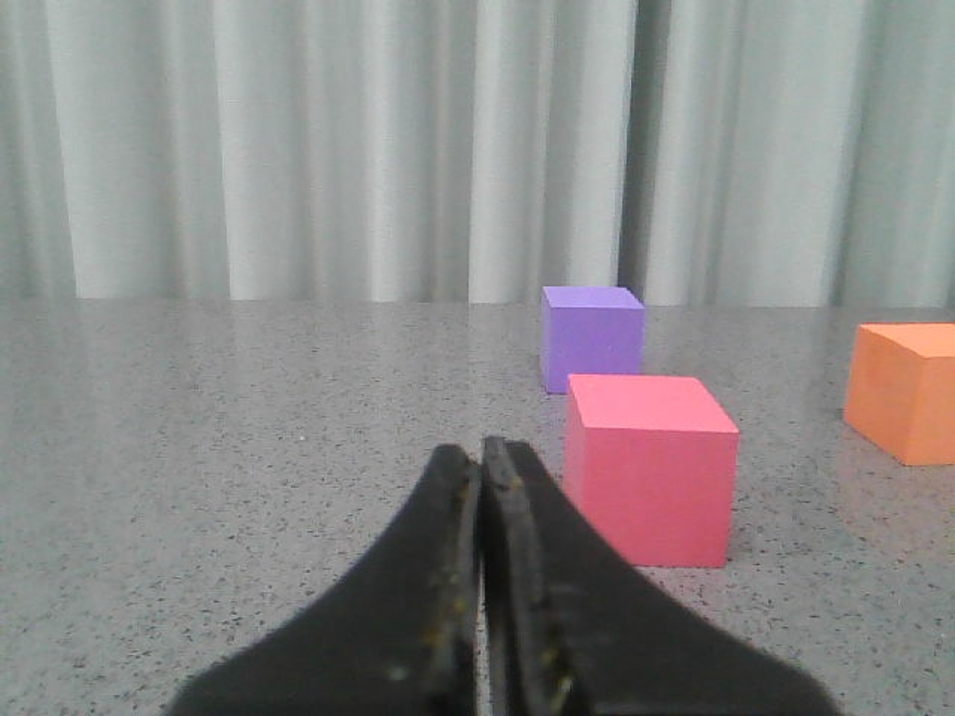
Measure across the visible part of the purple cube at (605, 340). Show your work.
Actual size ≈ 6.5 cm
Opposite edges: (542, 340), (643, 340)
Size in pixels = 643 − 542 = 101 px
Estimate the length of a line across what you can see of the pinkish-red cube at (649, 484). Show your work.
Actual size ≈ 8.1 cm
Opposite edges: (646, 566), (654, 376)
Size in pixels = √((654 − 646)² + (566 − 376)²) = 190 px
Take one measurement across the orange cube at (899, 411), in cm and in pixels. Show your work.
Actual size ≈ 8.0 cm
Opposite edges: (899, 322), (899, 461)
Size in pixels = 461 − 322 = 139 px
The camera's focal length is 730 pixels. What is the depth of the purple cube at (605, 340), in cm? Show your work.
Depth = focal length × actual size / size in pixels = 730 × 6.5 / 101 = 47.0 cm
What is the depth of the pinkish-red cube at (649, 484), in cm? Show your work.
Depth = focal length × actual size / size in pixels = 730 × 8.1 / 190 = 31.1 cm
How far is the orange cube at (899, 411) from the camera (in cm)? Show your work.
Depth = focal length × actual size / size in pixels = 730 × 8.0 / 139 = 42.0 cm
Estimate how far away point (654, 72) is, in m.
0.683
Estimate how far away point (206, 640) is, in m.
0.250
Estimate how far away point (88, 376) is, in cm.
49.6
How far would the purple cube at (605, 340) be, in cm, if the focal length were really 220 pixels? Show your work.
Depth = focal length × actual size / size in pixels = 220 × 6.5 / 101 = 14.2 cm
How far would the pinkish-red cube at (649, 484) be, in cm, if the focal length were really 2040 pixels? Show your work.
Depth = focal length × actual size / size in pixels = 2040 × 8.1 / 190 = 87.0 cm
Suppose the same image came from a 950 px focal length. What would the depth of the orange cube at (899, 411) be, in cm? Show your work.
Depth = focal length × actual size / size in pixels = 950 × 8.0 / 139 = 54.7 cm
